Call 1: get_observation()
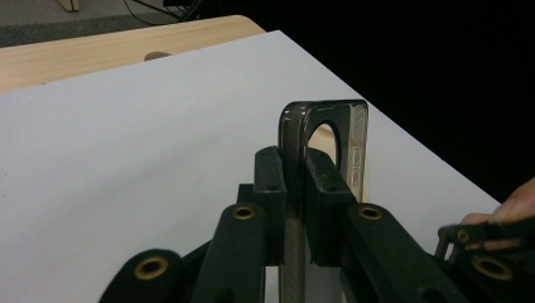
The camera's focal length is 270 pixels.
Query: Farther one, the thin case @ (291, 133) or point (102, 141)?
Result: Point (102, 141)
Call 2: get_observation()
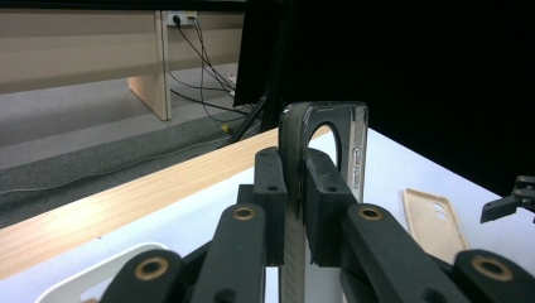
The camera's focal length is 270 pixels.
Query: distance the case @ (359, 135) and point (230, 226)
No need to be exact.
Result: 3 inches
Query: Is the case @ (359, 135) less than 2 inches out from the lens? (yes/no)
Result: No
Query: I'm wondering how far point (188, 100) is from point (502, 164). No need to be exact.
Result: 73 inches
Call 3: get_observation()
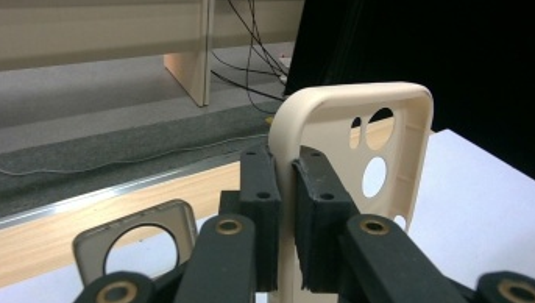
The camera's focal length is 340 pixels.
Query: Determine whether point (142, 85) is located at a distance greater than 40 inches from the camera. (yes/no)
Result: Yes
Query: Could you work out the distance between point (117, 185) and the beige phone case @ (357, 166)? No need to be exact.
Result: 53 inches
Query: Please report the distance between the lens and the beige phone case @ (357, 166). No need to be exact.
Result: 7 inches
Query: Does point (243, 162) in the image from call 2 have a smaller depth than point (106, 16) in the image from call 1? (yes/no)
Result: Yes
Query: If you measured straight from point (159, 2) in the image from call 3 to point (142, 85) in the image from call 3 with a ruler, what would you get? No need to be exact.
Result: 26 inches
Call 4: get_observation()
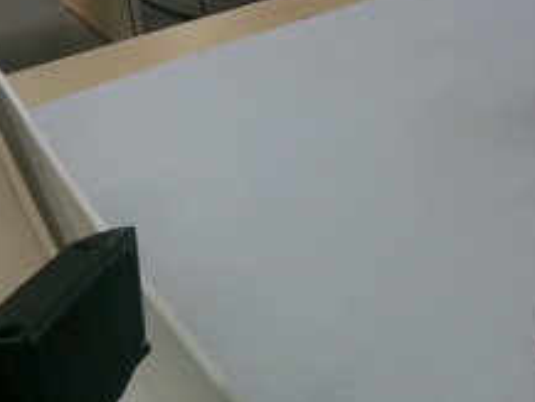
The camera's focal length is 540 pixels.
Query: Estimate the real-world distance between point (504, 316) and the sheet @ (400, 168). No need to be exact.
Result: 5 inches
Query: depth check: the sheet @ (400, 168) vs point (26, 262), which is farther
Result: The sheet @ (400, 168)
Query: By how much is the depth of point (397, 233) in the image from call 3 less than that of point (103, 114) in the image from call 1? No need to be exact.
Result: 9 inches
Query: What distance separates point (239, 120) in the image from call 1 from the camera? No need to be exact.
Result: 14 inches
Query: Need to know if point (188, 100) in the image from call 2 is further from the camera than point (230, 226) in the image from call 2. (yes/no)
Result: Yes
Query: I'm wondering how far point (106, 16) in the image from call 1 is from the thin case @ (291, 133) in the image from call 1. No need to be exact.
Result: 69 inches
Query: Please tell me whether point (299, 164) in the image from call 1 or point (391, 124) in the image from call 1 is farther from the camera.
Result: Point (391, 124) in the image from call 1
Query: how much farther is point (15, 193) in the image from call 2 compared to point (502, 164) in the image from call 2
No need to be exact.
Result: 10 inches
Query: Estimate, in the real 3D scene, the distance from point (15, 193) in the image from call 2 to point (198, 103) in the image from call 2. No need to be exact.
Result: 46 inches
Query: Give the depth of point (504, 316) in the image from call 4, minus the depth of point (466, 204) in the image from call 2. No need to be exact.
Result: -9 inches
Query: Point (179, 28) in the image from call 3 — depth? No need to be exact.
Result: 61 inches
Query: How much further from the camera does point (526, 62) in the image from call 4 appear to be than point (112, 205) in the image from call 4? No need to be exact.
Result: 5 inches
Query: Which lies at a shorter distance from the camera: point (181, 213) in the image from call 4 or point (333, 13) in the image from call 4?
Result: Point (181, 213) in the image from call 4
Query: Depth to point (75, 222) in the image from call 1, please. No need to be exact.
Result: 9 inches
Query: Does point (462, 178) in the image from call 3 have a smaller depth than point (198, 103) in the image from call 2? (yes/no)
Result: Yes
